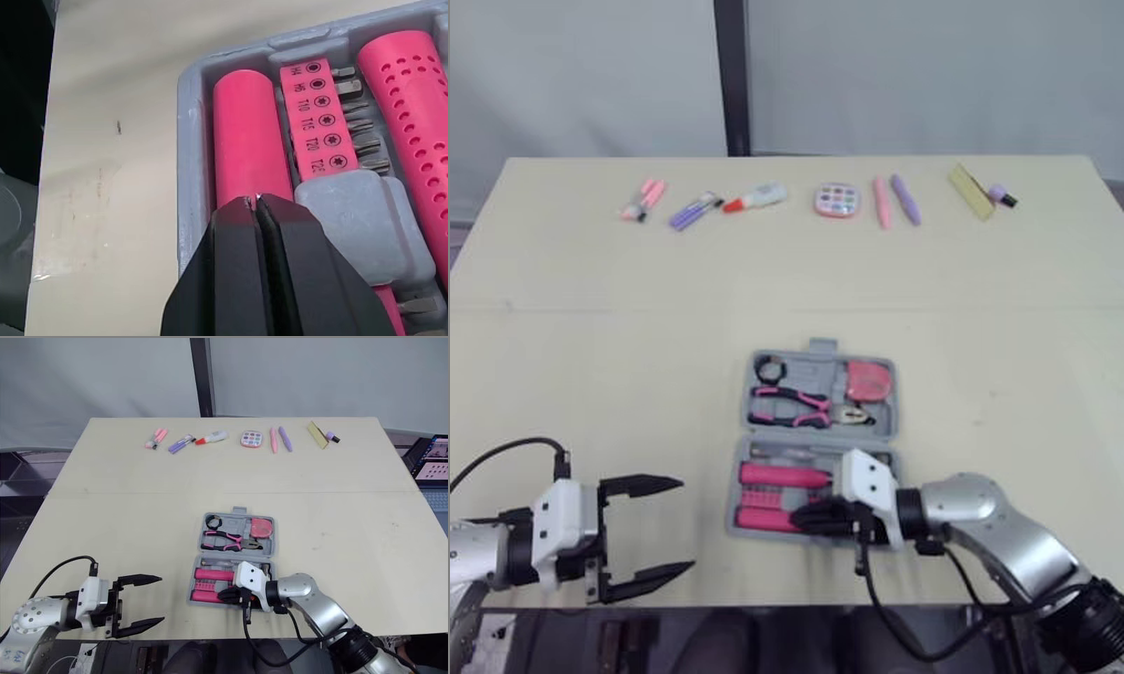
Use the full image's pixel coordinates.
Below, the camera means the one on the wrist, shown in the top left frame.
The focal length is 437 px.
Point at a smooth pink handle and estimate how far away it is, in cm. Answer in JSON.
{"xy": [249, 139], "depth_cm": 12.9}
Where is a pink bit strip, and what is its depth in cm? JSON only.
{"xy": [326, 118], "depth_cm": 13.0}
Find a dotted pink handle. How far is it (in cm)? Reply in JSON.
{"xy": [443, 180], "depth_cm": 10.5}
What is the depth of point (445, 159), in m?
0.109
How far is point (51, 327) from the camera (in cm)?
13.1
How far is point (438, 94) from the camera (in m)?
0.118
